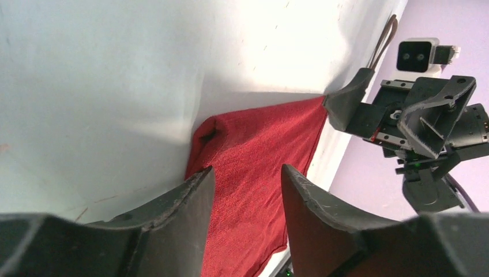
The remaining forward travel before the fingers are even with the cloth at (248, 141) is 0.028 meters.
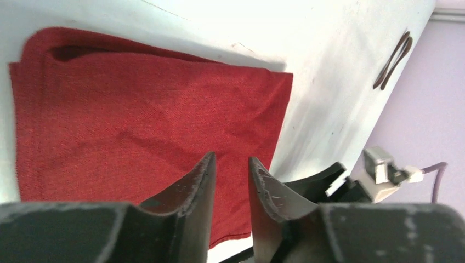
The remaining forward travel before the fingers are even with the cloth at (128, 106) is 0.036 meters.
